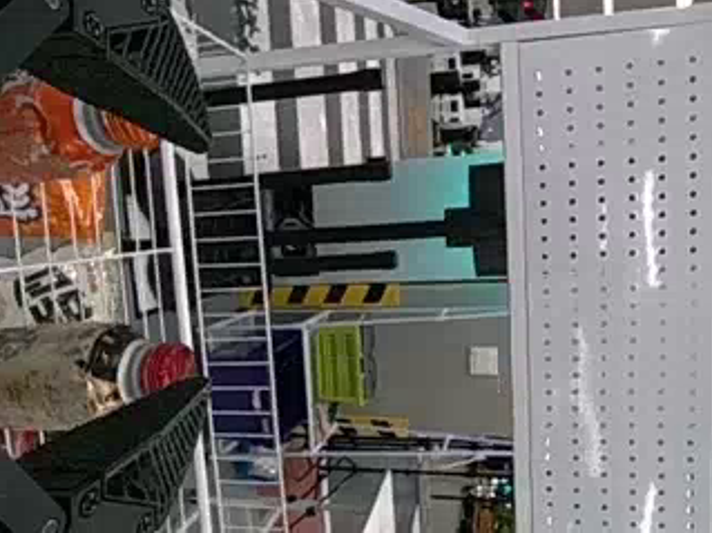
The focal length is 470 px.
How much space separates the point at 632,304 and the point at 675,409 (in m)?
0.104

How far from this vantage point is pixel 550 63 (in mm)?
388

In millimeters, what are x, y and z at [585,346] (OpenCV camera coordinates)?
(210, 74, 410)

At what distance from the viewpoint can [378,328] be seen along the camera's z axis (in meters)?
2.131

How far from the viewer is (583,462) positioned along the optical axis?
16.53 inches

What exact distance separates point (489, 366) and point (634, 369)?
163.5cm

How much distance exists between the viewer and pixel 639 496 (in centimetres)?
41.1

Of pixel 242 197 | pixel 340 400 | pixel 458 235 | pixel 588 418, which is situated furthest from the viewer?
pixel 340 400

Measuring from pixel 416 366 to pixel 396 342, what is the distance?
140 mm

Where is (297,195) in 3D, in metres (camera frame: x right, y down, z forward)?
(-0.246, -0.317, 2.148)

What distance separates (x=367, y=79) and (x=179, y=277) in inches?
47.36

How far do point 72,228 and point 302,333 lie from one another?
1.454 meters

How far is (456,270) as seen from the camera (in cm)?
201.5

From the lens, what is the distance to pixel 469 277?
2001mm

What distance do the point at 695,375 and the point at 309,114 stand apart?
2.033m

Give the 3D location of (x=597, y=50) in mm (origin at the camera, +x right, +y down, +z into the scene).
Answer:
(205, -185, 376)

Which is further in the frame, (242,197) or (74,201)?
(242,197)

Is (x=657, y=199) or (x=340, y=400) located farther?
(x=340, y=400)

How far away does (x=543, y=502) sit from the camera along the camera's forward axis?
433 millimetres

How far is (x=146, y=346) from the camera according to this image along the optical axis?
1.077 ft

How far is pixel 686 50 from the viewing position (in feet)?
1.170

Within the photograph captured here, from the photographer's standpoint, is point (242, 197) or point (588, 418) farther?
point (242, 197)

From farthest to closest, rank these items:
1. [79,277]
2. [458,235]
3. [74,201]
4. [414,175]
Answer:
[414,175]
[458,235]
[79,277]
[74,201]
